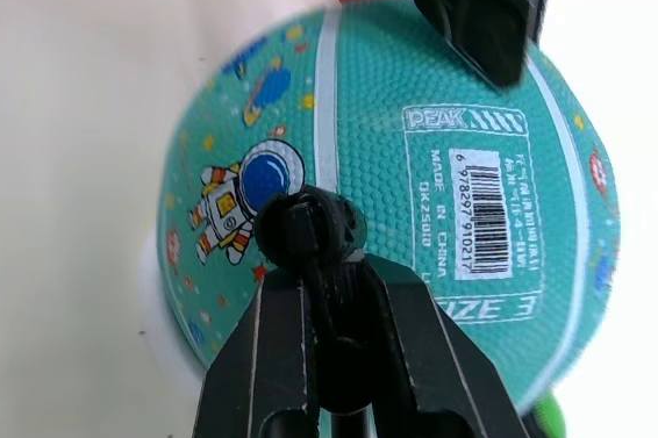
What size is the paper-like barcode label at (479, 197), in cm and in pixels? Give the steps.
Actual span ≈ 3.1 cm
Endpoints: (477, 150), (484, 277)
Span in pixels = √((484 - 477)² + (277 - 150)²) = 127 px
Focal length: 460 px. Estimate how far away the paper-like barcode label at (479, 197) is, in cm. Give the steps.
Depth = focal length · actual span / span in pixels = 460 · 3.1 / 127 = 11.2 cm
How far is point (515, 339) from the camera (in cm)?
11.2
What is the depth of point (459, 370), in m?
0.06
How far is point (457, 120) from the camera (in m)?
0.11
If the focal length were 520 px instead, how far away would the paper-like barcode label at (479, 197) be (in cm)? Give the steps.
Depth = focal length · actual span / span in pixels = 520 · 3.1 / 127 = 12.7 cm
